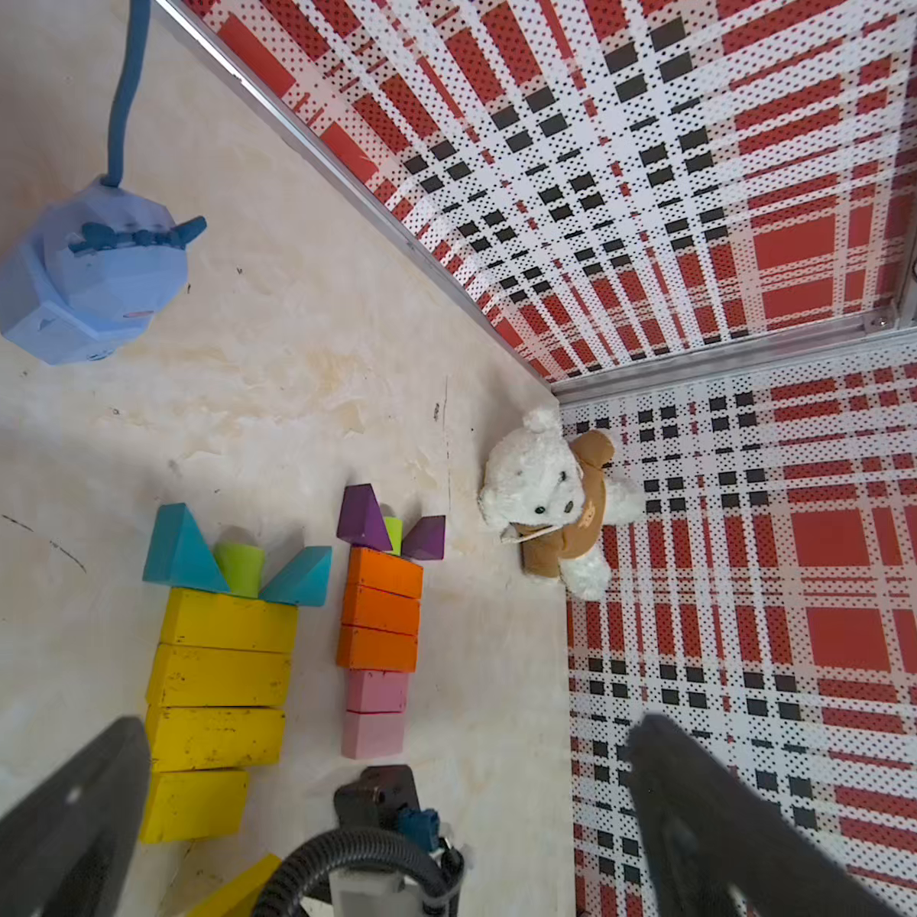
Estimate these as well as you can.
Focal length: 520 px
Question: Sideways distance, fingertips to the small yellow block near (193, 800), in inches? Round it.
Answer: Left by 4in

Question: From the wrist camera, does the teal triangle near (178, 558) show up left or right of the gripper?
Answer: Left

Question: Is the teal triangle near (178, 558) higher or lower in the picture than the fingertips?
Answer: Higher

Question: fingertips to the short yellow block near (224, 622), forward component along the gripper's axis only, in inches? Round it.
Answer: 7in

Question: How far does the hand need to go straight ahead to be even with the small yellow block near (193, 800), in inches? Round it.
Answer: 5in

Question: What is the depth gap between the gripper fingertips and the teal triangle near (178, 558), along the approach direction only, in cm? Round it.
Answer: 17cm

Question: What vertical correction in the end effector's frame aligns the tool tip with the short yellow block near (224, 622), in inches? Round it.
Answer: Down by 6in

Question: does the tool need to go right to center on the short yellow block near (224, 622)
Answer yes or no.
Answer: No

